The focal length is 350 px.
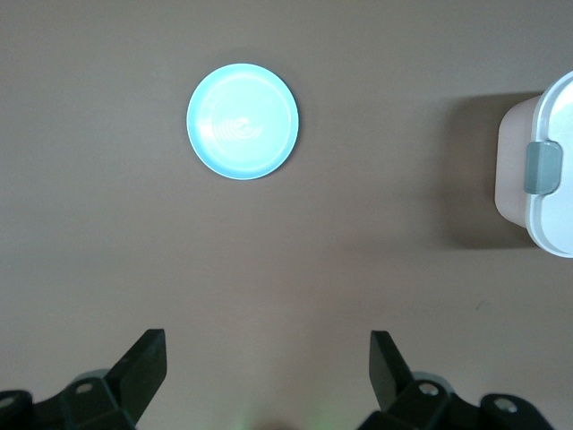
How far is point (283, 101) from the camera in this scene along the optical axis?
22.30 inches

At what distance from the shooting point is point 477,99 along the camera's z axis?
1.833ft

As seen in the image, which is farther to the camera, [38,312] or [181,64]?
[38,312]

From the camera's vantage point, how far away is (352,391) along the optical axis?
66.8cm

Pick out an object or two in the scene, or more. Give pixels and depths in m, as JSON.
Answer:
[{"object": "blue plate", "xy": [243, 121], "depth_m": 0.579}, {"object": "box", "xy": [546, 171], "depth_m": 0.424}]

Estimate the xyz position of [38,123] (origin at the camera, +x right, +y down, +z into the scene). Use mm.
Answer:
(-441, -168, 603)

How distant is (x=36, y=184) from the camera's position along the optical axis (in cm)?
62.4

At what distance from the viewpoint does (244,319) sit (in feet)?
2.138

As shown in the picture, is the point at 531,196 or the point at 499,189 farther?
the point at 499,189

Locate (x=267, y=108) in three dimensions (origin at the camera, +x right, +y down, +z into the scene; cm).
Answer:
(-3.6, -18.2, 57.3)

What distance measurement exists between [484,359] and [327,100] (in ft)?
1.813

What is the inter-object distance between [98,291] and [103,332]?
0.280 ft

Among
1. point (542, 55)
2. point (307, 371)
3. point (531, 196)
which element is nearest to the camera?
point (531, 196)

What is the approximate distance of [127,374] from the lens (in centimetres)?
11.6

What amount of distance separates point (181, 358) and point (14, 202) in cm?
42.5

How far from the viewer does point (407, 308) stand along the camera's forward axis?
63.1 cm

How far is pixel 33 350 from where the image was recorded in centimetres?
68.8

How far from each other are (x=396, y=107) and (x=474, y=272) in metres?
0.322
